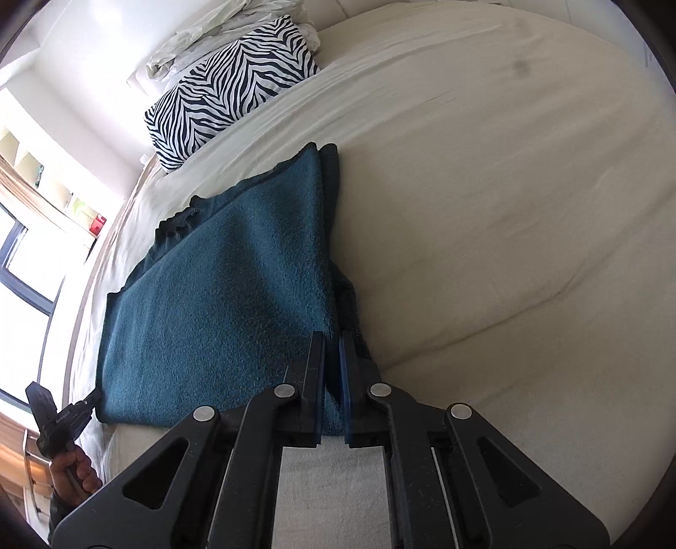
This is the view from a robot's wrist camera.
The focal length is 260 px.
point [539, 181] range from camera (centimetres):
13.2
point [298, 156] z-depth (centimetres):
26.5
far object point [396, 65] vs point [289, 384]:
point [396, 65]
